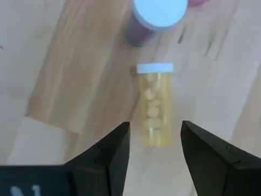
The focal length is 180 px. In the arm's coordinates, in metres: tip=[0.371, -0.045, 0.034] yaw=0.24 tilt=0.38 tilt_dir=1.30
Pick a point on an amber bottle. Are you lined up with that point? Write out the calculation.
Amber bottle: pixel (154, 105)
Spot straight below the gripper: (145, 120)
Offset right in the picture ≈ 0.006 m
Offset up in the picture ≈ 0.012 m
Picture right, in the arm's axes = (cos(yaw), sin(yaw)) = (cos(0.24), sin(0.24)) = (0.971, 0.238)
Picture up, in the arm's axes = (-sin(yaw), cos(yaw)) = (-0.238, 0.971)
Move = offset right × picture right + offset up × picture up = 0.006 × (0.971, 0.238) + 0.012 × (-0.238, 0.971) = (0.003, 0.013) m
Goal = tip + move = (0.371, -0.045) + (0.003, 0.013) = (0.374, -0.032) m
Distance to move = √(0.003² + 0.013²) = 0.013 m
Lined up (within 0.02 m)? 0.013 < 0.02, so yes
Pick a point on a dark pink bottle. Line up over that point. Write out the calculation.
Dark pink bottle: pixel (154, 17)
Spot straight below the gripper: (145, 120)
Offset right in the picture ≈ -0.010 m (as if seen from straight overhead; perspective puts the point's pixel right of the landing spot)
Offset up in the picture ≈ 0.057 m
Picture right, in the arm's axes = (cos(yaw), sin(yaw)) = (cos(0.24), sin(0.24)) = (0.971, 0.238)
Picture up, in the arm's axes = (-sin(yaw), cos(yaw)) = (-0.238, 0.971)
Move = offset right × picture right + offset up × picture up = -0.010 × (0.971, 0.238) + 0.057 × (-0.238, 0.971) = (-0.023, 0.053) m
Goal = tip + move = (0.371, -0.045) + (-0.023, 0.053) = (0.348, 0.008) m
Distance to move = √((-0.023)² + 0.053²) = 0.058 m
Lined up already (within 0.02 m)? 0.058 ≥ 0.02, so no
